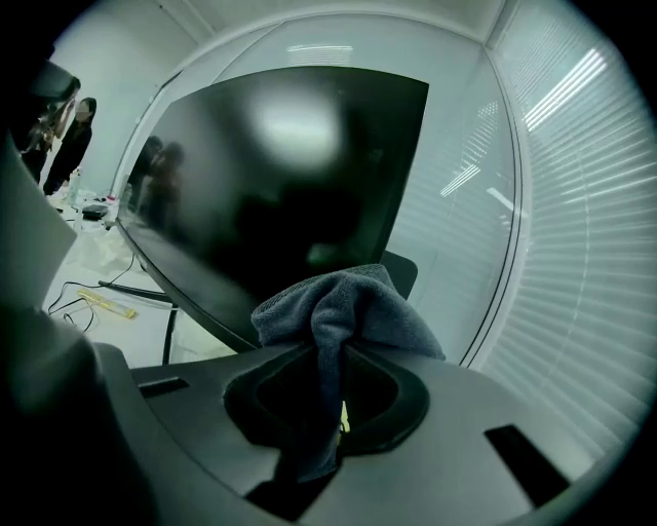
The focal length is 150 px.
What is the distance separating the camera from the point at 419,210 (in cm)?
27.5

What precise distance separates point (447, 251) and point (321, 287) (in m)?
0.293

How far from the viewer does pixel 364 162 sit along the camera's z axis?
0.341 feet

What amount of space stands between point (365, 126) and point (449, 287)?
1.019 ft

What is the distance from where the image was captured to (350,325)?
0.295 ft

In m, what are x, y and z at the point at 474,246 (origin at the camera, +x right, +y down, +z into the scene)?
(0.299, -0.031, 0.252)

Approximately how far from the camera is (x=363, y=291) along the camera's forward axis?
9.0 cm

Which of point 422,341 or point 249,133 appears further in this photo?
point 249,133

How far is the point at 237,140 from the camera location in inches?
4.95

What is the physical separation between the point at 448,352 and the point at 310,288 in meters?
0.369

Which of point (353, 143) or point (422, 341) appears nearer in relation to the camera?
point (422, 341)

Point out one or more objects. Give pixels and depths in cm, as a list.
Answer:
- grey cloth [344,309]: 9.0 cm

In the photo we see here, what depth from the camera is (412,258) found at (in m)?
0.279

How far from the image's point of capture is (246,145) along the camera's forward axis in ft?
0.405

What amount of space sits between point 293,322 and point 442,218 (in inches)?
12.87

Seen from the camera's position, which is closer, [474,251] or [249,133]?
[249,133]

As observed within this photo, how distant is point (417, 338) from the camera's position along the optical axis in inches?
3.00

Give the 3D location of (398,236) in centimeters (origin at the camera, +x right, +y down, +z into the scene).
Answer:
(13.3, -4.7, 28.5)
